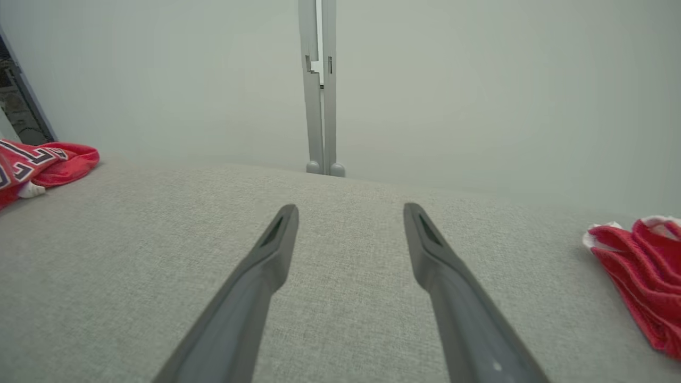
(1) How far away does point (x=249, y=331) sit from the point where this was shot? No need to be exact.
Solution: The depth is 6 centimeters.
(2) Length of the straight line joining the grey post at (x=315, y=107) and point (x=592, y=53)? No need to be exact.
Solution: ~57 centimeters
(3) Point (x=627, y=153) and point (x=256, y=198): distance? No need to be exact.
Solution: Around 76 centimeters, point to point.
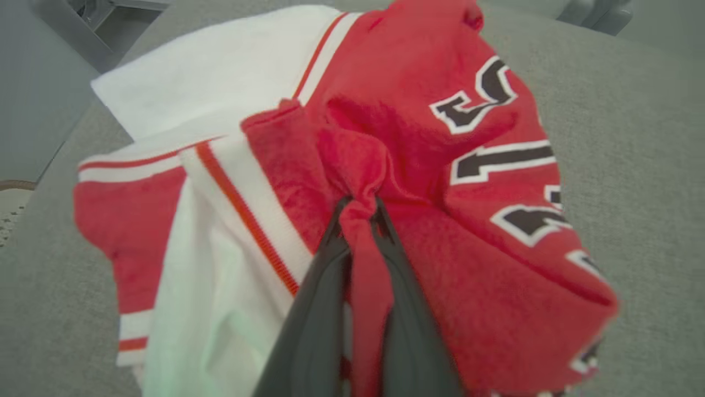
(4) How far away does the crumpled red-and-white lettered garment at (x=418, y=166) sit from the point where this was shot? No need to be exact.
Solution: The depth is 10 centimeters.
(5) Length of the straight line joining point (x=66, y=73) and point (x=435, y=161)? No need to be exact.
Solution: ~63 centimeters
(6) The crumpled red-and-white lettered garment at (x=418, y=166) and point (x=161, y=126): distance? No need to be exact.
Solution: Around 13 centimeters, point to point.
